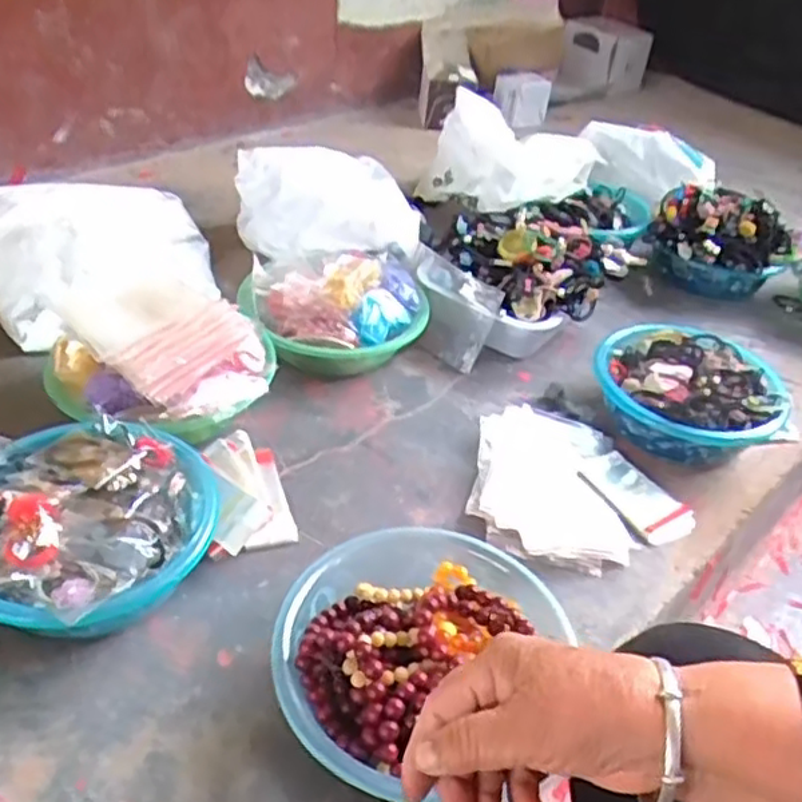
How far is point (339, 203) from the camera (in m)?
1.143
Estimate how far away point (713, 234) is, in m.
1.167
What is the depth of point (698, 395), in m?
0.915
